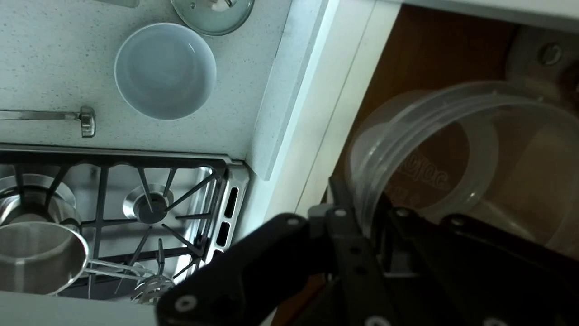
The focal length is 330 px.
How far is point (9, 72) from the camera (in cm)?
53.0
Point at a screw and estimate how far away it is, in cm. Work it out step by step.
Pixel: (550, 55)
Opposite edges: (547, 43), (551, 64)
Apparent size = sqrt((551 - 547)**2 + (64 - 43)**2) = 21 px
True size ~ 1.4 cm
Depth = focal length * true size / apparent size = 330 * 1.4 / 21 = 22.0 cm
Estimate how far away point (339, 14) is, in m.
0.211
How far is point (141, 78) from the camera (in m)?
0.632
